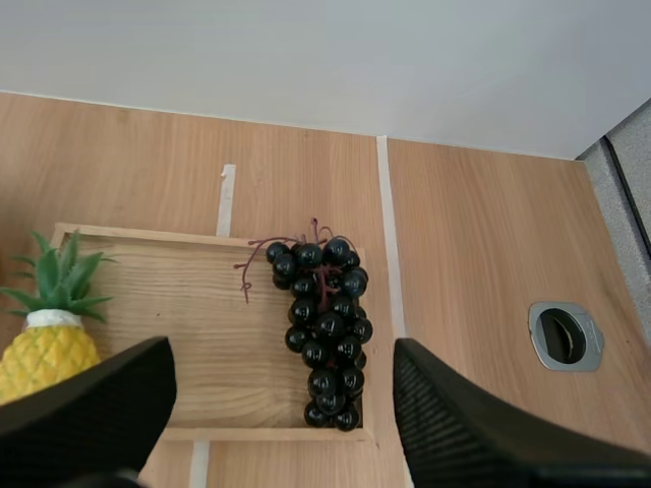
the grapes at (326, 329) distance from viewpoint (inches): 11.1
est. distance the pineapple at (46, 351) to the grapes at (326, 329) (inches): 7.0
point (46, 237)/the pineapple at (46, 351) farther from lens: point (46, 237)
